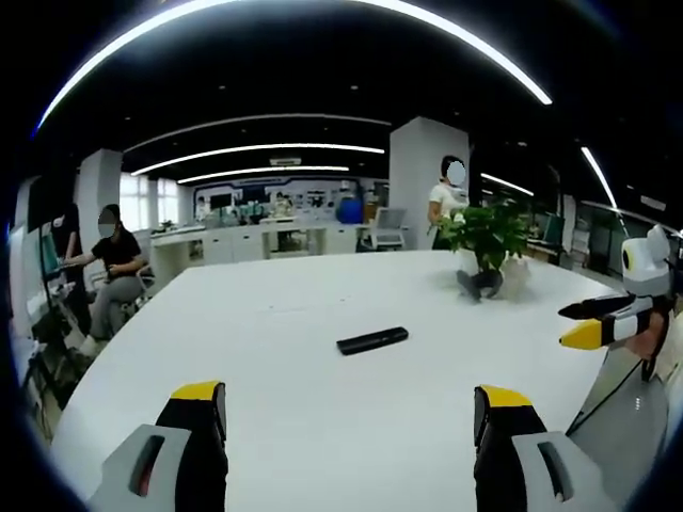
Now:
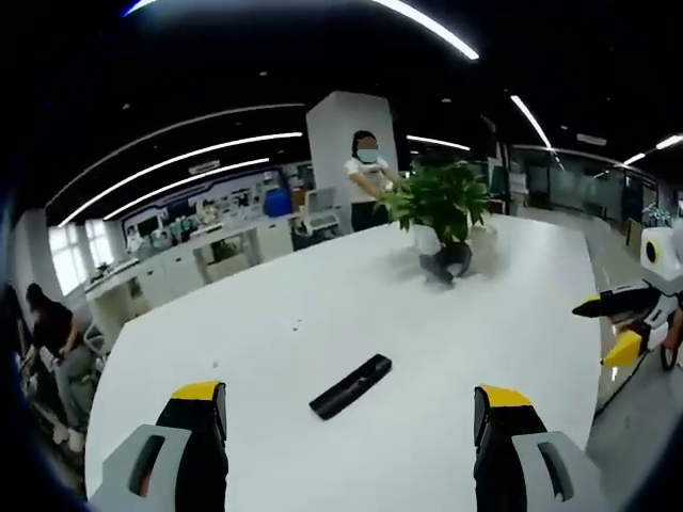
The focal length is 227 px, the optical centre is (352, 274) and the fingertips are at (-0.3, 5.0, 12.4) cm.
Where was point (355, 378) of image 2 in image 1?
[378, 336]
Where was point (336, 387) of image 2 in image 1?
[362, 337]
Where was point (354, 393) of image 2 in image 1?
[374, 344]
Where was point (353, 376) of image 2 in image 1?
[377, 334]
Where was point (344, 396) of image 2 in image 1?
[366, 344]
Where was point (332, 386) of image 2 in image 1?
[359, 336]
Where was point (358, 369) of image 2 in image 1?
[381, 331]
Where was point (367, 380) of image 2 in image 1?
[387, 339]
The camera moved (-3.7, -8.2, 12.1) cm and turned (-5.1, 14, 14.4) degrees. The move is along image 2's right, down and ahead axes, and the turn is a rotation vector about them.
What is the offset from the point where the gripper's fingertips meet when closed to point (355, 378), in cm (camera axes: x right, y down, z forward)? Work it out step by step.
Match in image 1: (378, 336)
Lens distortion: too large to triangulate
Estimated depth ≈ 33.1 cm
Right of the camera ≈ 0.5 cm
Down from the camera ≈ 16.3 cm
From the fingertips = (right, down, depth) - fingertips = (0.5, 16.3, 33.1) - (-0.3, 5.0, 12.4) = (0.8, 11.3, 20.7) cm
Between the fingers? no
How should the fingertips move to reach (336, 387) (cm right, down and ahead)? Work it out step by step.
Match in image 1: (362, 337)
Lens distortion: too large to triangulate
Estimated depth ≈ 31.7 cm
Right of the camera ≈ -2.4 cm
Down from the camera ≈ 17.4 cm
From the fingertips = (right, down, depth) - fingertips = (-2.4, 17.4, 31.7) - (-0.3, 5.0, 12.4) = (-2.1, 12.4, 19.3) cm
Between the fingers? no
